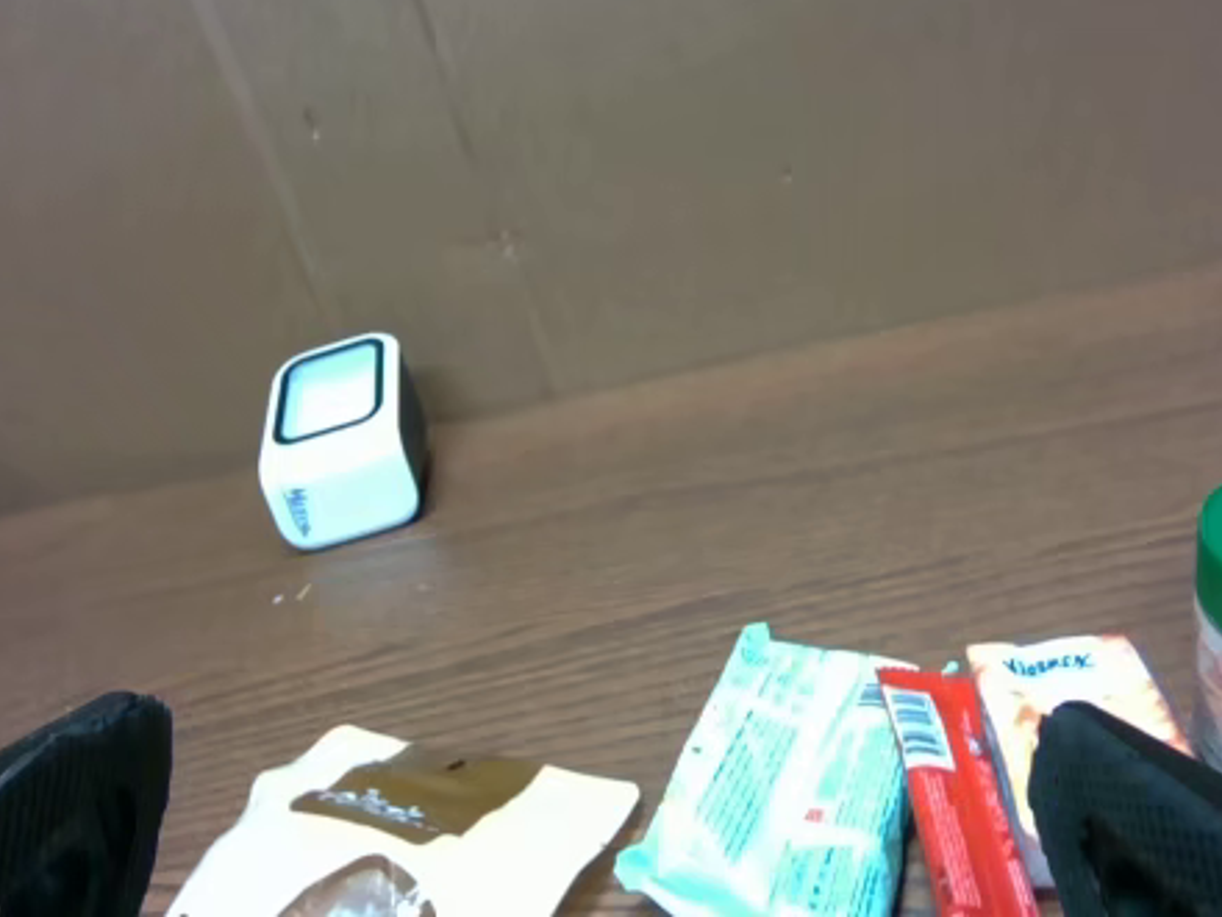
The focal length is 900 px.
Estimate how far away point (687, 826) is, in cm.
26.5
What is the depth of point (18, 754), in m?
0.075
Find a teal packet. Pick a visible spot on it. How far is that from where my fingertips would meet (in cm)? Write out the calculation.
Where the fingertips would meet: pixel (604, 743), depth ≈ 9.5 cm
Teal packet: pixel (784, 810), depth ≈ 27.1 cm
Forward = object depth − fingertip depth = 27.1 − 9.5 = 17.6 cm
Right of the fingertips ≈ 5.4 cm
Down from the fingertips ≈ 8.5 cm
Total distance = √(forward² + right² + down²) = √(17.6² + 5.4² + 8.5²) = 20.3 cm
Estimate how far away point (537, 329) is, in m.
0.644
